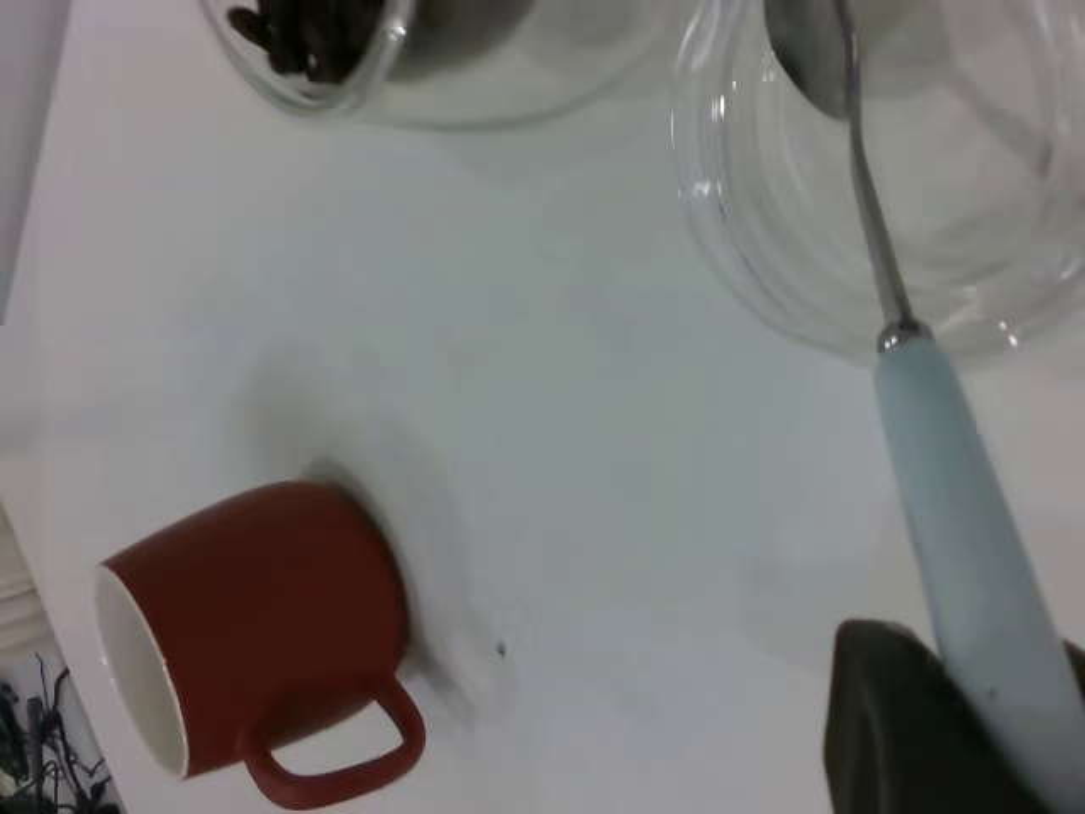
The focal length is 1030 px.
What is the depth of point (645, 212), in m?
0.24
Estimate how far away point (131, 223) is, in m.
0.48
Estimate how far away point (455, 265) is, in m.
0.30
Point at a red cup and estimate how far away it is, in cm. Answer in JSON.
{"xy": [255, 626], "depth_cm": 34.0}
